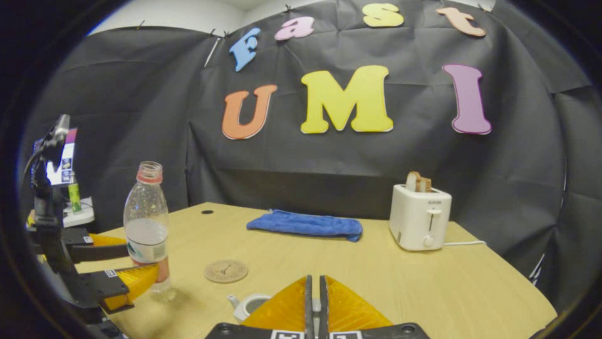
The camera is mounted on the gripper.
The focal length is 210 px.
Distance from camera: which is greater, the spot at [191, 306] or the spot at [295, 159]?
The spot at [295, 159]

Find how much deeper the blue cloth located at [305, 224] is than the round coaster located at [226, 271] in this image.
About 258 mm

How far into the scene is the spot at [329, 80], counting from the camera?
About 764 mm

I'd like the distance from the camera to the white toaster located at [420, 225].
About 398 mm

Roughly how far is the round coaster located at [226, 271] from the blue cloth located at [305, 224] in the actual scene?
About 312 mm

